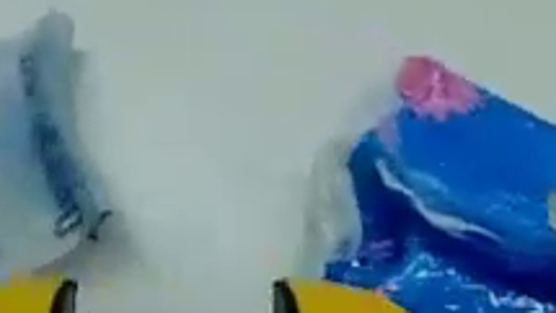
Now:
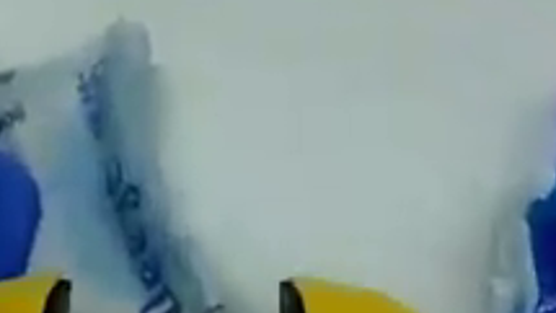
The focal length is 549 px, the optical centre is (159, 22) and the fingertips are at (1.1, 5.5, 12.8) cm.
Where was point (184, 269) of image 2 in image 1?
[89, 194]
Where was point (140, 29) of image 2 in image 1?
[67, 20]
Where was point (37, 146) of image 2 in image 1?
out of view
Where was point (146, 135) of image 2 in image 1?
[68, 102]
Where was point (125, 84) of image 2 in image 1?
[53, 64]
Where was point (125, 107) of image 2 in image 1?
[53, 81]
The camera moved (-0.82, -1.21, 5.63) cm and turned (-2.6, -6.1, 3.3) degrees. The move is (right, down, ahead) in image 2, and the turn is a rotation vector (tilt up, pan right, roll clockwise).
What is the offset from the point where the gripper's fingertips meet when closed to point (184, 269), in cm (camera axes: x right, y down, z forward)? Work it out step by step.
Same point in image 1: (89, 194)
Lens distortion: too large to triangulate
Depth ≈ 12.2 cm
Right of the camera ≈ 0.6 cm
Down from the camera ≈ 5.9 cm
Offset = (right, down, depth) − fingertips = (0.6, 5.9, 12.2) − (1.1, 5.5, 12.8) = (-0.5, 0.4, -0.6) cm
Would the fingertips close on that exact spot? yes
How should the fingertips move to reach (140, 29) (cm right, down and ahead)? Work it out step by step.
Same point in image 1: (67, 20)
Lens distortion: small
Corrected for the turn = (67, 20) rotated by (2.6, 6.1, -3.3) degrees = (125, -1)
Shift in y = -1 − 29 = -30 px
Pixels from centre = -1 − 22 = -23 px
Depth = (focal length × move down − pixels from centre × move ahead) ÷ shift = (549 × (-1.21) − (-23) × 5.63) ÷ (-30) = (-664.29 − (-129.49)) ÷ (-30) = -534.8 ÷ (-30) = 17.8 cm
Right of the camera = (x − centre x) × depth ÷ focal length = (140 − 159) × 17.8 ÷ 549 = -0.6 cm
Down from the camera = (y − centre y) × depth ÷ focal length = (29 − 22) × 17.8 ÷ 549 = 0.2 cm
Offset = (right, down, depth) − fingertips = (-0.6, 0.2, 17.8) − (1.1, 5.5, 12.8) = (-1.7, -5.3, 5.0) cm
Would the fingertips close on that exact spot? no
